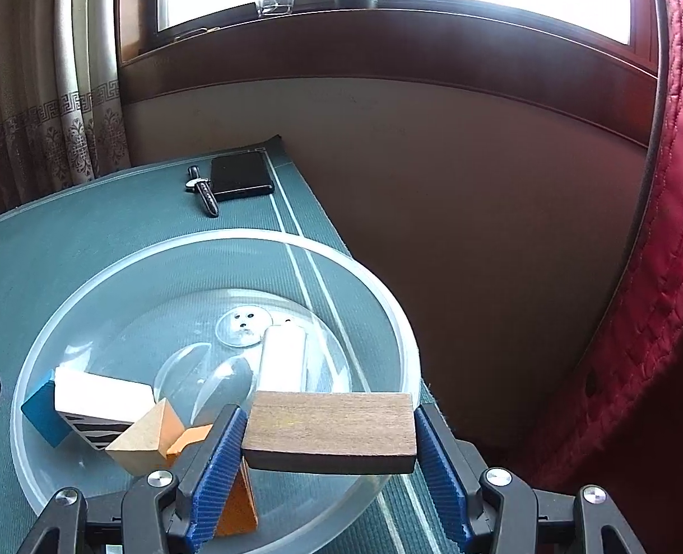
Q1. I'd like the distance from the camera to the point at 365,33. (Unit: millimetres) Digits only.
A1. 411

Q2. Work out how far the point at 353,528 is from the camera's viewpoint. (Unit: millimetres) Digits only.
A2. 116

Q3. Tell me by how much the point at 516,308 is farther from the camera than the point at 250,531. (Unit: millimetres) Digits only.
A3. 424

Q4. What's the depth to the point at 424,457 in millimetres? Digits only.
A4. 94

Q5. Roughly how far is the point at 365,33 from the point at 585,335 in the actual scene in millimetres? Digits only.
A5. 590

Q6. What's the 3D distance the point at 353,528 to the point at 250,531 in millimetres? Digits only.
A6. 44

